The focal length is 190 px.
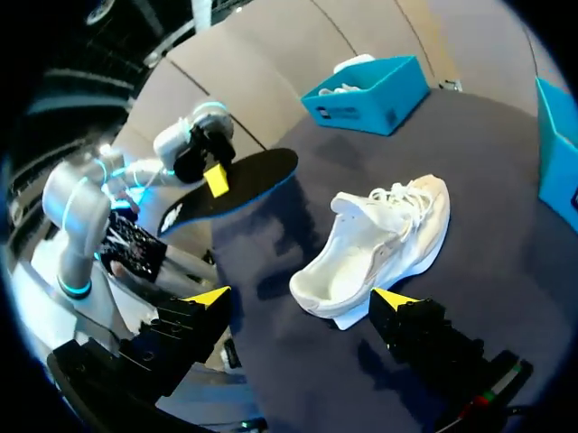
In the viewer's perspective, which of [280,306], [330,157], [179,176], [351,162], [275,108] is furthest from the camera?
[275,108]

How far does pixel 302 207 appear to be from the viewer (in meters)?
0.490

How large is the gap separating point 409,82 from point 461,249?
48.2 cm

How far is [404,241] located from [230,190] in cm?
21.5

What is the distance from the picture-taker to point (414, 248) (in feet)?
0.711

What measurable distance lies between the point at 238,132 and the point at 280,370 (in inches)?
64.96

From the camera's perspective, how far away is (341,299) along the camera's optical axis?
210mm

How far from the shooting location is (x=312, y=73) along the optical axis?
1.439 meters

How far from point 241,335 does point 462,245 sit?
47.4 centimetres

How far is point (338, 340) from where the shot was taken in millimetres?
256

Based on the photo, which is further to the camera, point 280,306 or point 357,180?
point 357,180

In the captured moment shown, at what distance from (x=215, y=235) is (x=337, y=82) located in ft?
2.730

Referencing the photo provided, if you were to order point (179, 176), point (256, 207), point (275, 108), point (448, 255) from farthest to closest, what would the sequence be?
point (275, 108)
point (256, 207)
point (179, 176)
point (448, 255)

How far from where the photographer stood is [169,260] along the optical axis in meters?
1.361

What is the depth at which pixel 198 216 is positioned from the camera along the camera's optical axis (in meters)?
0.213

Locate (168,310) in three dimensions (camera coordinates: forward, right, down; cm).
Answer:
(6.3, -6.0, 4.0)

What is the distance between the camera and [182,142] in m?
0.255

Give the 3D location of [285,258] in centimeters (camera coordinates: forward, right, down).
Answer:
(42.5, -3.6, 8.3)

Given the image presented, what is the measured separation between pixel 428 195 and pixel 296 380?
36.1 cm

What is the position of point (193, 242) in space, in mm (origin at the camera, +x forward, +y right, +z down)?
(1931, -1243, 234)

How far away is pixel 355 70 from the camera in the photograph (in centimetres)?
59.7

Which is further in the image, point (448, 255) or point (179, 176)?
point (179, 176)

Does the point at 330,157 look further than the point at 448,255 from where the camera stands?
Yes
